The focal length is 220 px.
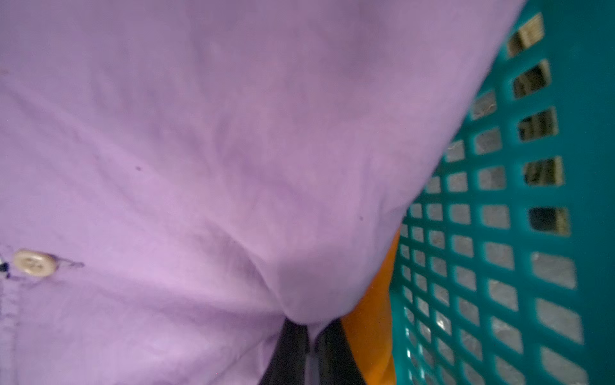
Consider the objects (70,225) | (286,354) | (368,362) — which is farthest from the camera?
(368,362)

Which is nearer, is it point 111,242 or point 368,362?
point 111,242

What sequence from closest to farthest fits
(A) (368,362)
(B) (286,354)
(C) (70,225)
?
(B) (286,354), (C) (70,225), (A) (368,362)

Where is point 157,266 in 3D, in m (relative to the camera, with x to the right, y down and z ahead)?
(-0.060, 0.029, 0.086)

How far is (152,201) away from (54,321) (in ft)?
0.217

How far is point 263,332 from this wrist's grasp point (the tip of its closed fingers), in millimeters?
30

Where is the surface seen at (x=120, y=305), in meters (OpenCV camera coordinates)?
(-0.078, 0.045, 0.090)

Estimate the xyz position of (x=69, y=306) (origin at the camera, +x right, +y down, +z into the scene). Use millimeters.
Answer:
(-101, 46, 91)

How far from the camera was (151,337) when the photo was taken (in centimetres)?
8.9

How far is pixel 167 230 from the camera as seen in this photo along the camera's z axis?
8.5 cm

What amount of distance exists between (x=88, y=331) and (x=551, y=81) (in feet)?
0.583

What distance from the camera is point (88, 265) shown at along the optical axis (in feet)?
0.291

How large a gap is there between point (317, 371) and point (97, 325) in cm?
9.3

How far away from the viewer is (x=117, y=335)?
0.090m

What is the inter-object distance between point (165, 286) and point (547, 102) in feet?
0.448

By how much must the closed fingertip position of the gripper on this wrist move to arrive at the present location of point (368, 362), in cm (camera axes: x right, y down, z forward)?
(2.9, 3.6, 2.3)

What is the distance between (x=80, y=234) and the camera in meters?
0.086

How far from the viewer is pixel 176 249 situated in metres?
0.086

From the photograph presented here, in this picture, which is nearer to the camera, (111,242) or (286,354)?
(286,354)

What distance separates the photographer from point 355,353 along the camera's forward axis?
11.1 cm

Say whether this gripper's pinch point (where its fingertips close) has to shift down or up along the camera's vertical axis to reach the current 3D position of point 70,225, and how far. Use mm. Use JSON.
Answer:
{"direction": "up", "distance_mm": 38}

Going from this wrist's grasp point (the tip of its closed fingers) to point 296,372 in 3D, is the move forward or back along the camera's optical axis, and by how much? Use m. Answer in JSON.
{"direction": "back", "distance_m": 0.036}

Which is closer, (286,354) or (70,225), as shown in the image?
(286,354)

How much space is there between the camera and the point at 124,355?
0.292ft

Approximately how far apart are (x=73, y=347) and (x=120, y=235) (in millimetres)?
51

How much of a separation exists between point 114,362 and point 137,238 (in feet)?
0.166

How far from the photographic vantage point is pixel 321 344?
0.068m
